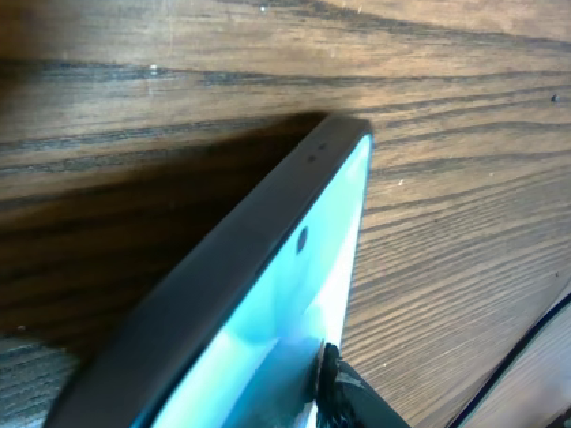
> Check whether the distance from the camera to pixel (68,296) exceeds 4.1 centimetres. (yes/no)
Yes.
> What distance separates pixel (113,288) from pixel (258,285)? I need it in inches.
About 1.1 inches.
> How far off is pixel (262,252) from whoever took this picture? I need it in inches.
About 2.6 inches.
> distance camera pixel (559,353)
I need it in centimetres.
About 31.1 centimetres.
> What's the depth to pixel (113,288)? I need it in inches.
About 3.0 inches.
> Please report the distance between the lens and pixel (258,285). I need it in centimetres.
About 6.4 centimetres.
